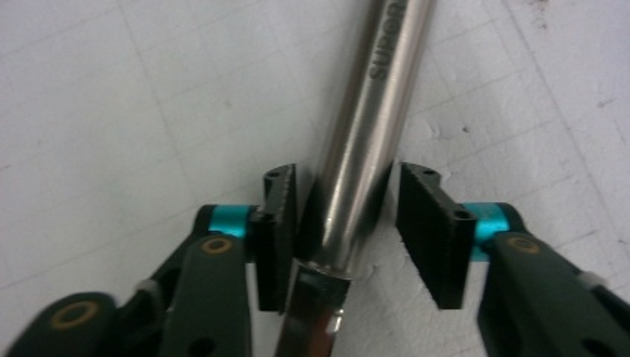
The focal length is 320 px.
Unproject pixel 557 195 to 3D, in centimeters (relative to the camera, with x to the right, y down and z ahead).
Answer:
(8.0, 0.5, 10.5)

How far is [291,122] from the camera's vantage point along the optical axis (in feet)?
0.36

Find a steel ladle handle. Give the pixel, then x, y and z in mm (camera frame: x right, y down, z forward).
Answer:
(364, 149), at (15, -9, 93)

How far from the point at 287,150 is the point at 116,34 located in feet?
0.24

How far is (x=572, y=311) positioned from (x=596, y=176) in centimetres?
8.0

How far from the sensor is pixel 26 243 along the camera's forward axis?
11.3 cm

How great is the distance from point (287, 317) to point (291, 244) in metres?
0.02

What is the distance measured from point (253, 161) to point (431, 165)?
0.197ft

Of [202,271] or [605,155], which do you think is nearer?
[202,271]

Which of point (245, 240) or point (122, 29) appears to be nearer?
point (245, 240)

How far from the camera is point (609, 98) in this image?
10.5cm

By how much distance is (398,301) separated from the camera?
106 mm

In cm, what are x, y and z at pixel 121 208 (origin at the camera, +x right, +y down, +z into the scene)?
(-6.7, 1.0, 11.2)

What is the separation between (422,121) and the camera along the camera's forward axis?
4.26 inches

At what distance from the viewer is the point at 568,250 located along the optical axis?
0.10 meters

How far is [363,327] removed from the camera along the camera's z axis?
0.349 ft

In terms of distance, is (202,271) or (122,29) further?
(122,29)

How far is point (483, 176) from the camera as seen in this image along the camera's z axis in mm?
106
